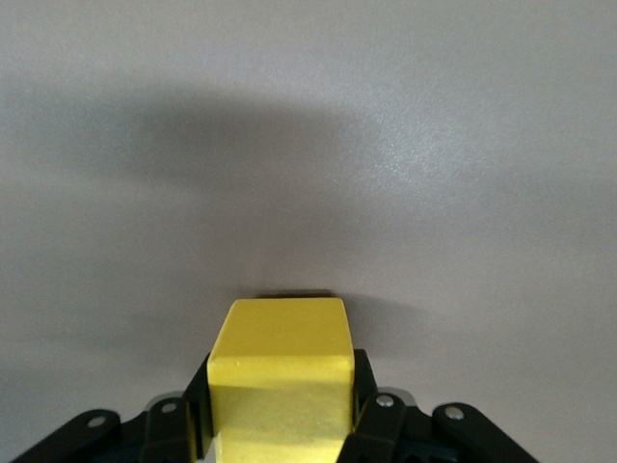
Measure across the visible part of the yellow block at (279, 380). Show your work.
True size: about 4.8 cm
Edges: (208, 380), (352, 380)
Size in pixels = 352 - 208 = 144 px
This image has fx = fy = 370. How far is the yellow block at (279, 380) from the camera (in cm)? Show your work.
Depth = focal length * true size / size in pixels = 370 * 4.8 / 144 = 12.3 cm
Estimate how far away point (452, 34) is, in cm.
14.9
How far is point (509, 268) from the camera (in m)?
0.173
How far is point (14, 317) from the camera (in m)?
0.172
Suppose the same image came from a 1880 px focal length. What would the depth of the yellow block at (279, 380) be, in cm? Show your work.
Depth = focal length * true size / size in pixels = 1880 * 4.8 / 144 = 62.7 cm
